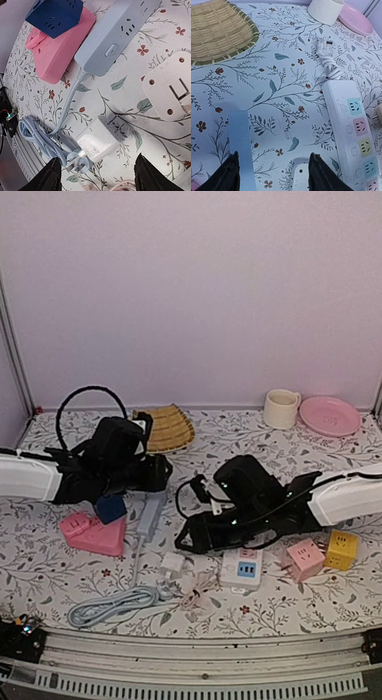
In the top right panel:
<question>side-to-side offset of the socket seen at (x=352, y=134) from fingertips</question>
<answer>Right by 5.5 in</answer>
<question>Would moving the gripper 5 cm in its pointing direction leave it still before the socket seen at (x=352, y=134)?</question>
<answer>Yes</answer>
